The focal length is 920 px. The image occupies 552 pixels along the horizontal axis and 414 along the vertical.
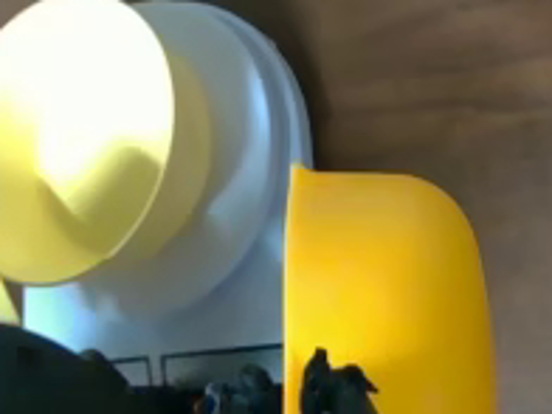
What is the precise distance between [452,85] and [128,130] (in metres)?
0.139

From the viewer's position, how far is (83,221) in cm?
40.4

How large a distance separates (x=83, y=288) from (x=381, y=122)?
15.1cm

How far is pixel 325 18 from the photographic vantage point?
15.95 inches

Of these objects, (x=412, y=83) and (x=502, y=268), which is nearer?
(x=502, y=268)

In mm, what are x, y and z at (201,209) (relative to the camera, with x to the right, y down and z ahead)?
(-29, 1, 366)

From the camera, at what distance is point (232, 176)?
1.199ft

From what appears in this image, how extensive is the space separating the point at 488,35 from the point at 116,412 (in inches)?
9.16

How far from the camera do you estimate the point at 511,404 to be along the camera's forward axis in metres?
0.342

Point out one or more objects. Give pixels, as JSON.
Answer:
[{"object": "scoop", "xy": [390, 316]}]

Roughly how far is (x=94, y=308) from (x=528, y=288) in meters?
0.185

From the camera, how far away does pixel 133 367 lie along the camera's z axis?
15.79 inches

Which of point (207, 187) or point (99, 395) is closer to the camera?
point (99, 395)

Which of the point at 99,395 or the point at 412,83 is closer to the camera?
the point at 99,395

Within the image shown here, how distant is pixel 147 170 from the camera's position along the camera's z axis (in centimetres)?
39.0

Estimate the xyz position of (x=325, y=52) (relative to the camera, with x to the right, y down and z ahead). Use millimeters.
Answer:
(22, -69, 402)

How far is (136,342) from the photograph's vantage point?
0.401 meters

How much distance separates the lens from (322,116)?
1.306 ft
